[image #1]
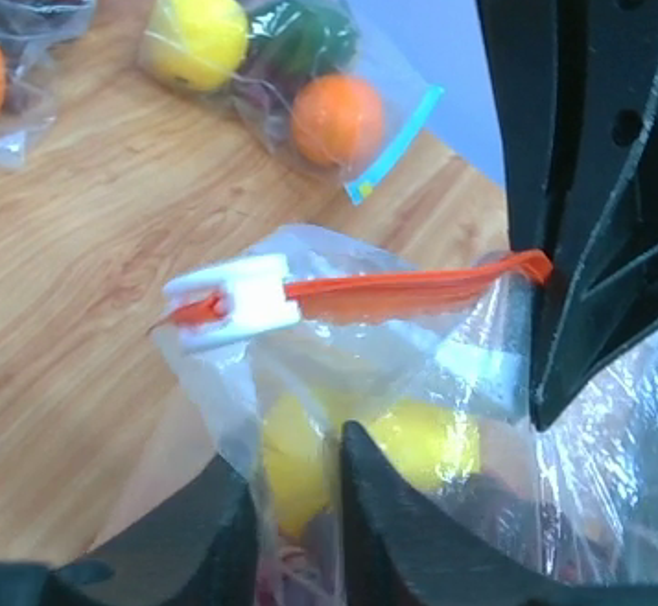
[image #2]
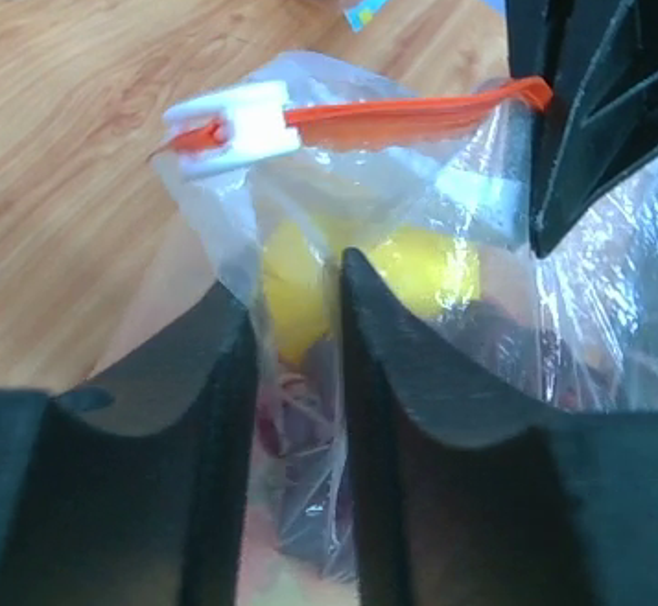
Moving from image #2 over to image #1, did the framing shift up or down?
up

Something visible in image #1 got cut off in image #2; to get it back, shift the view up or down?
up

